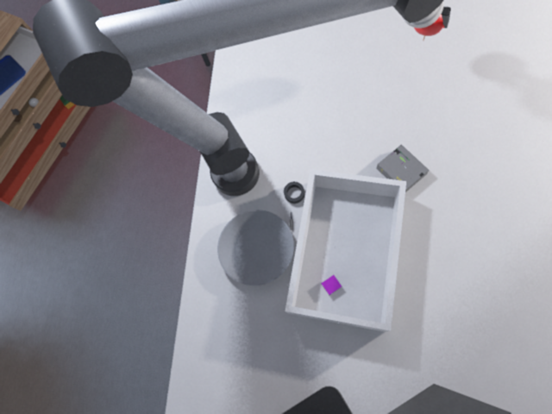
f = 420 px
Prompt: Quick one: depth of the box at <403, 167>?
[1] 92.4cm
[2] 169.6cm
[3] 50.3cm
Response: 1

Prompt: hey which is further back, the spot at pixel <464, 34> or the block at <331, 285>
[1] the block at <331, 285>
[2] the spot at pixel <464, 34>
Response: 2

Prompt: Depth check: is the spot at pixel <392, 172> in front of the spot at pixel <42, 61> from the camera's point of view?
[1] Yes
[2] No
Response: 1

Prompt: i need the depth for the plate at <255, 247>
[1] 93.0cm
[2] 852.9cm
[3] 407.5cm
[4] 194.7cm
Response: 1

